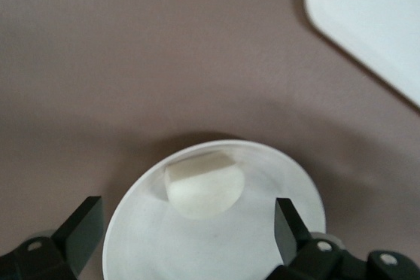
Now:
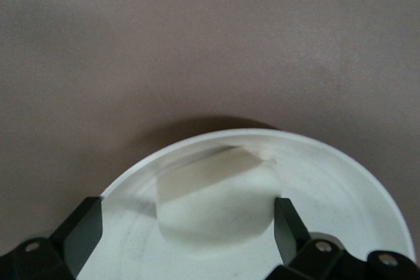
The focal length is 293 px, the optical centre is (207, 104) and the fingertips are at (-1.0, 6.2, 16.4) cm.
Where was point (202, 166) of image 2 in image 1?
[197, 161]
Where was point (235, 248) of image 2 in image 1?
[214, 213]
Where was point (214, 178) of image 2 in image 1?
[204, 170]
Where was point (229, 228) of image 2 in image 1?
[211, 200]
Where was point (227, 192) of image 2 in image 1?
[211, 179]
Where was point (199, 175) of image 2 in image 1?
[195, 167]
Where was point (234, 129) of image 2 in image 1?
[217, 140]
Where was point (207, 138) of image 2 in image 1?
[200, 144]
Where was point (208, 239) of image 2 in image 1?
[197, 206]
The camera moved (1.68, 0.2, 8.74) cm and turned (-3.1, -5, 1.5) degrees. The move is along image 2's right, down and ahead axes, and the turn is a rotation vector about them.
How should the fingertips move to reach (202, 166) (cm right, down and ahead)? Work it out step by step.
Match in image 1: (197, 161)
Lens distortion: small
With the camera's turn undone = (197, 161) rotated by (3.1, 5, -1.5) degrees = (224, 145)
Parallax in x = 224 - 202 = 22 px
Pixels from centre = 224 - 207 = 17 px
Depth = (focal length × move right - pixels from centre × move ahead) / parallax = (293 × 1.68 - 17 × 8.74) / 22 = (492.24 - 148.58) / 22 = 343.66 / 22 = 15.6 cm
Right of the camera = (x - centre x) × depth / focal length = (202 - 207) × 15.6 / 293 = -0.3 cm
Down from the camera = (y - centre y) × depth / focal length = (166 - 104) × 15.6 / 293 = 3.3 cm
From the fingertips = (right, down, depth) - fingertips = (-0.3, 3.3, 15.6) - (-1.0, 6.2, 16.4) = (0.7, -2.9, -0.8) cm
Is that point where the fingertips would close? no
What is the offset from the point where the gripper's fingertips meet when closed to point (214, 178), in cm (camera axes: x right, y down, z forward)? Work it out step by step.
Match in image 1: (204, 170)
Lens distortion: small
With the camera's turn undone = (204, 170) rotated by (3.1, 5, -1.5) degrees = (231, 153)
Parallax in y = 153 - 178 = -25 px
Pixels from centre = 153 - 104 = 49 px
Depth = (focal length × move down - pixels from centre × move ahead) / parallax = (293 × 0.2 - 49 × 8.74) / (-25) = (58.6 - 428.26) / (-25) = -369.66 / (-25) = 14.8 cm
Right of the camera = (x - centre x) × depth / focal length = (214 - 207) × 14.8 / 293 = 0.4 cm
Down from the camera = (y - centre y) × depth / focal length = (178 - 104) × 14.8 / 293 = 3.7 cm
From the fingertips = (right, down, depth) - fingertips = (0.4, 3.7, 14.8) - (-1.0, 6.2, 16.4) = (1.4, -2.5, -1.6) cm
Is that point where the fingertips would close? no
